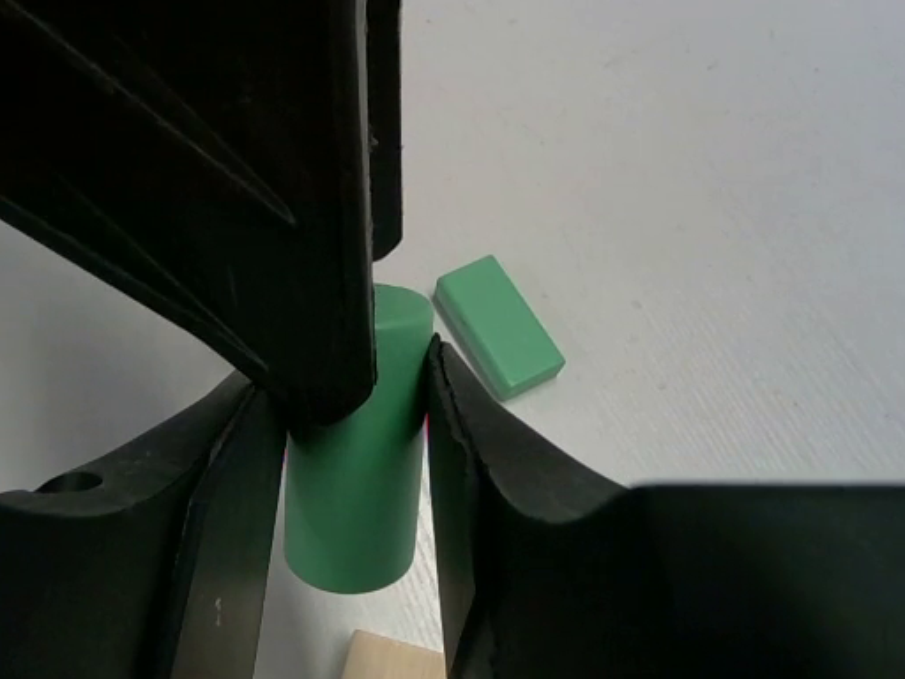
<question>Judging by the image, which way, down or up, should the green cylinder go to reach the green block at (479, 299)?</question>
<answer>Up.</answer>
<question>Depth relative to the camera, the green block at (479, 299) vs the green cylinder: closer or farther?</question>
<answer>Farther.</answer>
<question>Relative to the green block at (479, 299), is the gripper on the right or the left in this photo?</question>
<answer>Left.</answer>
